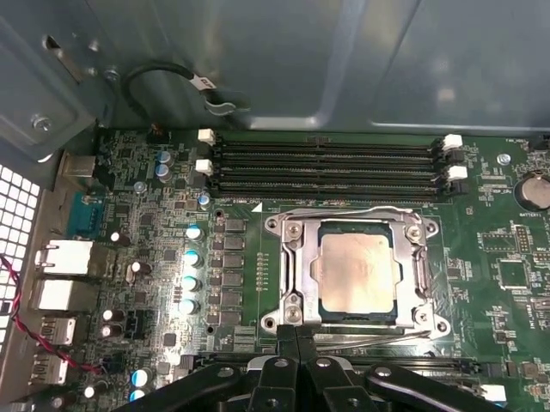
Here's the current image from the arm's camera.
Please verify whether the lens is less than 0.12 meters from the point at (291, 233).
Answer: nope
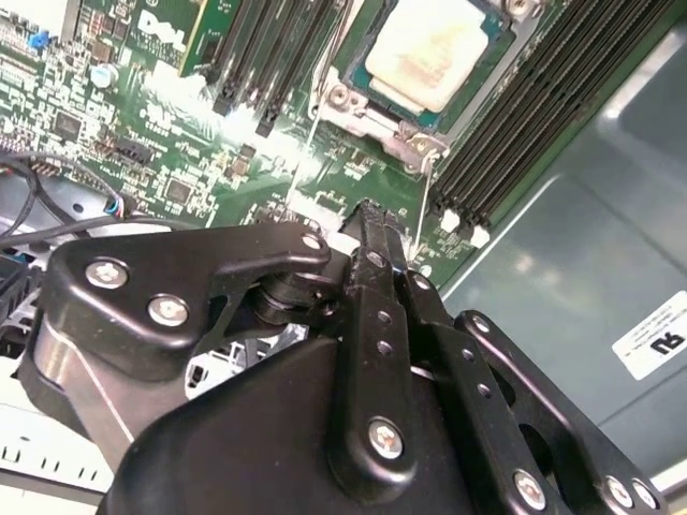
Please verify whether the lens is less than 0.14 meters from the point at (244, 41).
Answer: nope
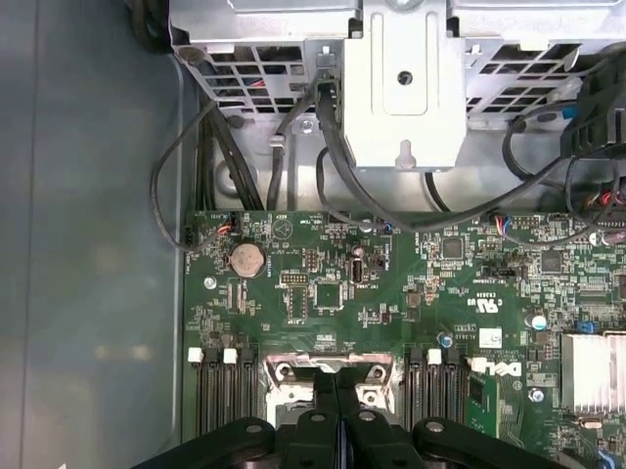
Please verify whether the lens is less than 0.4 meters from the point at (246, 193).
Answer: yep
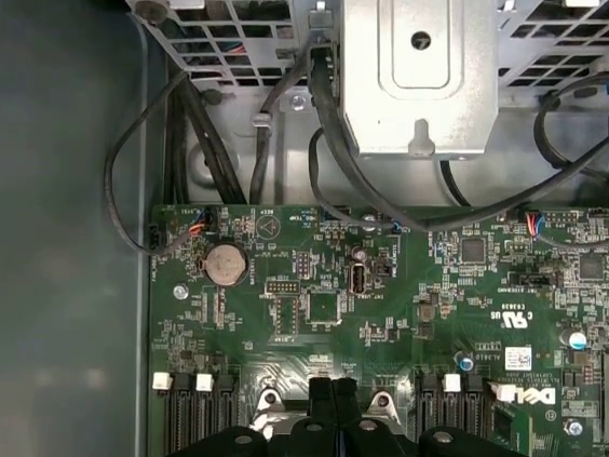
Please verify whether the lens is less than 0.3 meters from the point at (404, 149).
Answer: yep
